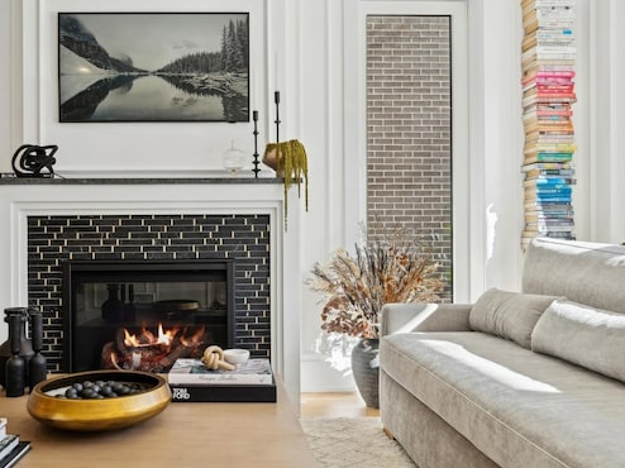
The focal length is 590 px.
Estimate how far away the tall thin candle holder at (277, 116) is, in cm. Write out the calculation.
Endpoints: (277, 90), (278, 143)
Actual size ≈ 30.1 cm
Size in pixels = √((278 - 277)² + (143 - 90)²) = 53 px
Distance = focal length · actual size / size in pixels = 590 · 30.1 / 53 = 335.1 cm
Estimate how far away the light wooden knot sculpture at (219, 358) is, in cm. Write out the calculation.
Endpoints: (203, 364), (235, 364)
Actual size ≈ 10.2 cm
Size in pixels = 235 - 203 = 32 px
Distance = focal length · actual size / size in pixels = 590 · 10.2 / 32 = 188.1 cm
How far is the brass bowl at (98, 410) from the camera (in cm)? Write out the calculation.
Endpoints: (27, 400), (171, 400)
Actual size ≈ 33.3 cm
Size in pixels = 171 - 27 = 144 px
Distance = focal length · actual size / size in pixels = 590 · 33.3 / 144 = 136.4 cm
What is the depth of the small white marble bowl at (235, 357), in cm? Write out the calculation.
Endpoints: (223, 357), (249, 357)
Actual size ≈ 8.6 cm
Size in pixels = 249 - 223 = 26 px
Distance = focal length · actual size / size in pixels = 590 · 8.6 / 26 = 195.2 cm
